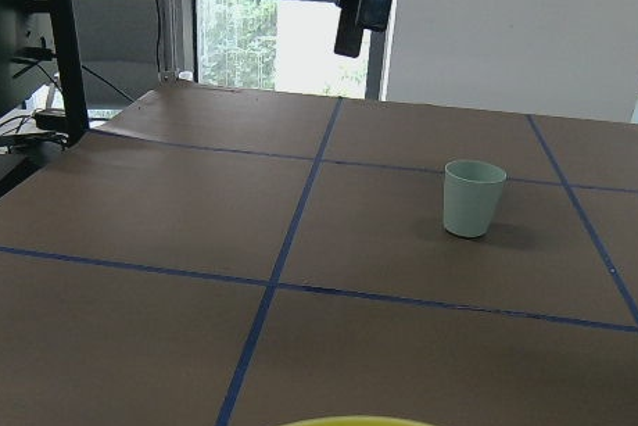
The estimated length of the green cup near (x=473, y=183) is 10.5 cm.
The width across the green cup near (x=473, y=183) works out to 6.5 cm.
